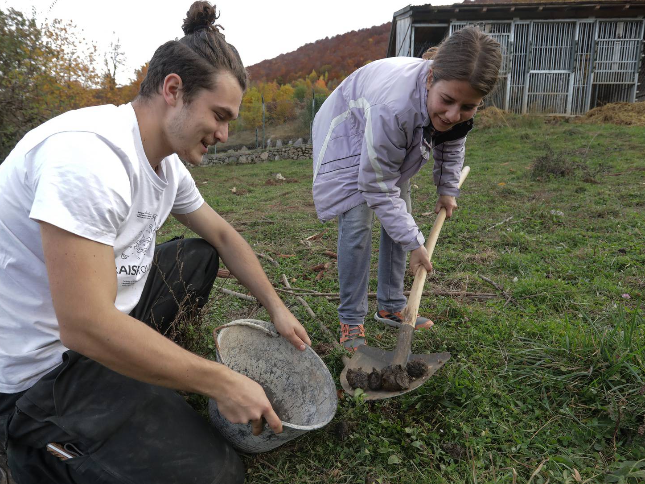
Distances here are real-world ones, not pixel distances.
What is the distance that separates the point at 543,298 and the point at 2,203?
10.2ft

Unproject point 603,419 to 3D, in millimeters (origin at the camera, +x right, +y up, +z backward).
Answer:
(1192, -757, -1835)

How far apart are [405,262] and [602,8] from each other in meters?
17.7

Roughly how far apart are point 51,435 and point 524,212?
5.21 m

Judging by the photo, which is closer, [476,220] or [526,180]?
[476,220]

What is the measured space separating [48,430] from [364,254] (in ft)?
5.79

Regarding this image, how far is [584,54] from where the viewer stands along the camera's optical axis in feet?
52.4

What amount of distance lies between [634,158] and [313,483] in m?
9.04

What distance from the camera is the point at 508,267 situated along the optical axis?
12.0 feet

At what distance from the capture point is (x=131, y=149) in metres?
1.47

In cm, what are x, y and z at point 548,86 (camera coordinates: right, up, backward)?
(831, 574, -1603)

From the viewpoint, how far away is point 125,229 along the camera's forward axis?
158 centimetres

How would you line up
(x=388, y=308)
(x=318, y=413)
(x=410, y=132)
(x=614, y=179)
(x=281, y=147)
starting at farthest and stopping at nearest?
(x=281, y=147)
(x=614, y=179)
(x=388, y=308)
(x=410, y=132)
(x=318, y=413)

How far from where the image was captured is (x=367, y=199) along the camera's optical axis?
237 centimetres

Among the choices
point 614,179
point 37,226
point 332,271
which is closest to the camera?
point 37,226

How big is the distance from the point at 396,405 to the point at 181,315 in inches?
48.6

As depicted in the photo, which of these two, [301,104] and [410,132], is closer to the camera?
[410,132]

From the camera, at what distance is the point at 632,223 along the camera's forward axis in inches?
175

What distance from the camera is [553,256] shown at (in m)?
3.80

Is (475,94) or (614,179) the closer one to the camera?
(475,94)

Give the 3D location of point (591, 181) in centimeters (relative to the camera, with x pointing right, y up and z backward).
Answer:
(405, 91, -656)

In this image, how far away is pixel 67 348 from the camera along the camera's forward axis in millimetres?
1505

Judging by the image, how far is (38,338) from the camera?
58.3 inches
